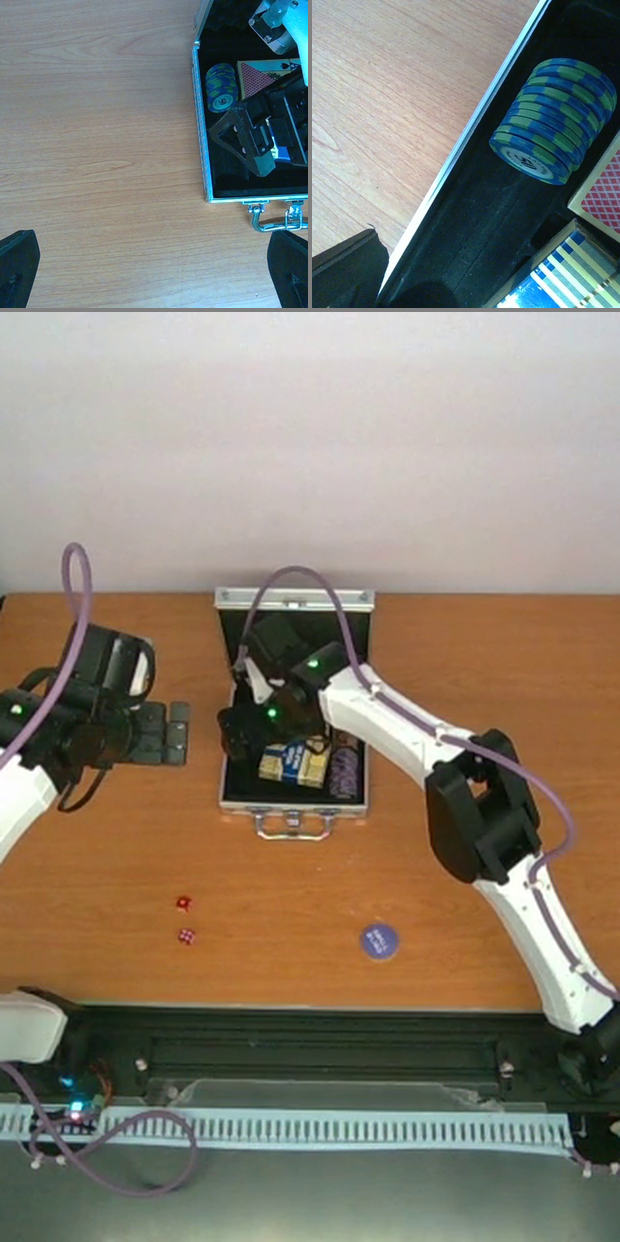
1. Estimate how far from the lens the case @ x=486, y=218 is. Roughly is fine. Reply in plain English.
Around 13 cm.
